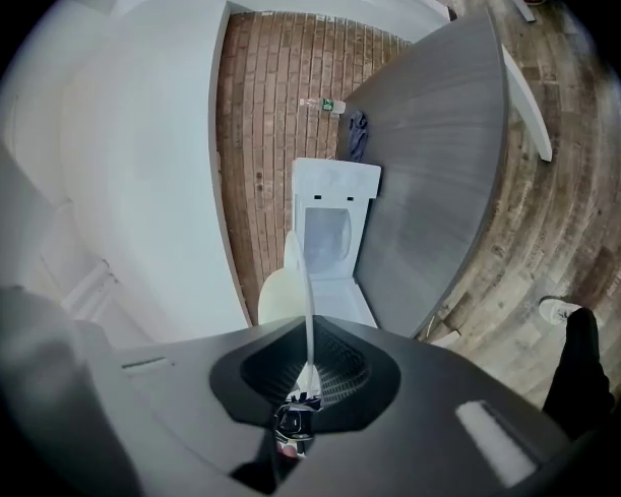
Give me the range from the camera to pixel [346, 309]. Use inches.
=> Its depth is about 19.7 inches.
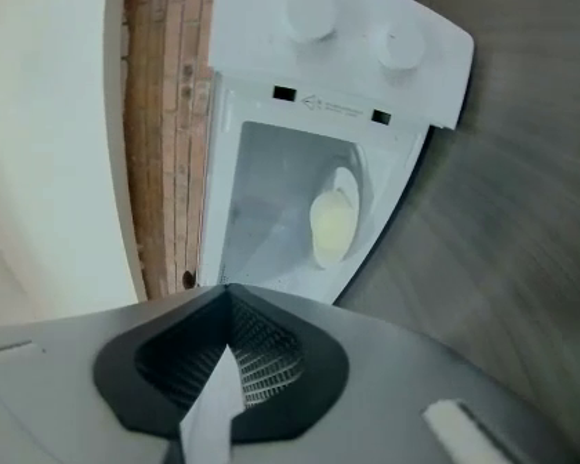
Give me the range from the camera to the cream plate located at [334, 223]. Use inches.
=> Its depth is about 13.2 inches.
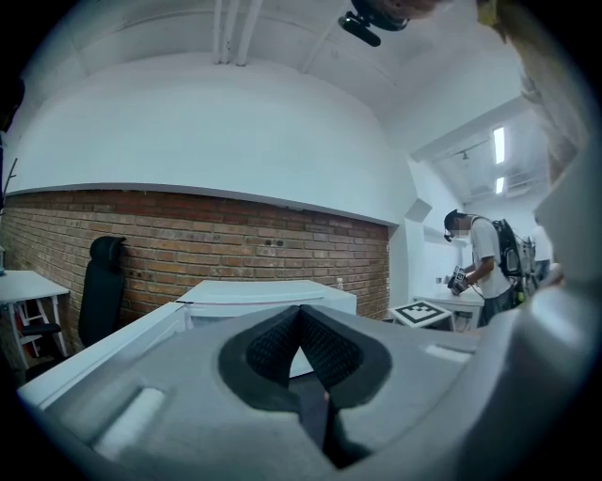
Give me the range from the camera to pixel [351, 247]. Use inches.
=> Its depth is about 41.4 inches.
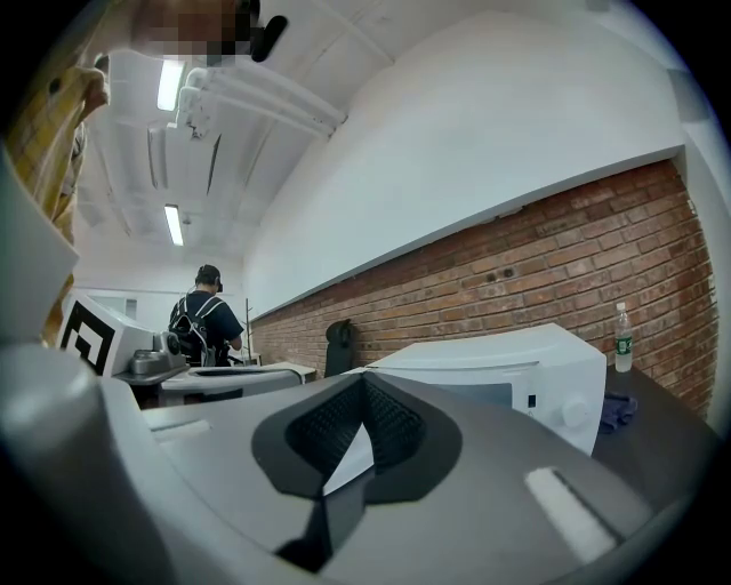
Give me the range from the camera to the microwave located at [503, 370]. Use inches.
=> Its depth is about 8.5 inches.
